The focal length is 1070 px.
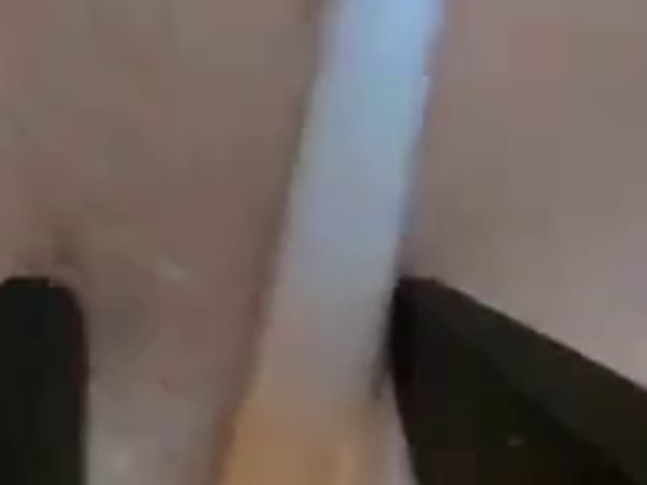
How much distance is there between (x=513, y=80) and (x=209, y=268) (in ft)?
0.099

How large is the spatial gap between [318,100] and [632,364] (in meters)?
0.038

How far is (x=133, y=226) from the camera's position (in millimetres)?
90

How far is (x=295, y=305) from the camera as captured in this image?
3.66 inches

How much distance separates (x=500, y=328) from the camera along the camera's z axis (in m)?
0.095

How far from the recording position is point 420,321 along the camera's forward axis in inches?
3.85

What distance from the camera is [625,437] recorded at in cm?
7.6

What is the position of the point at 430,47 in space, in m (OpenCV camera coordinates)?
(0.009, -0.016, 0.091)

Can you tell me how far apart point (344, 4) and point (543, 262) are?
29mm

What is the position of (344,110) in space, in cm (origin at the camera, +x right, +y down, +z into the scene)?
(0.2, -1.1, 9.1)

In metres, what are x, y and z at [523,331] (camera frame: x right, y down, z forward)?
(0.016, 0.007, 0.094)

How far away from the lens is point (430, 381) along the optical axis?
0.097 meters

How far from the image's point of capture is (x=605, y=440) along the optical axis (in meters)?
0.075

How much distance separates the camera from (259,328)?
0.306 feet

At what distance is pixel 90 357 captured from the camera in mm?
92

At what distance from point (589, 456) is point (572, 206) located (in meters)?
0.030
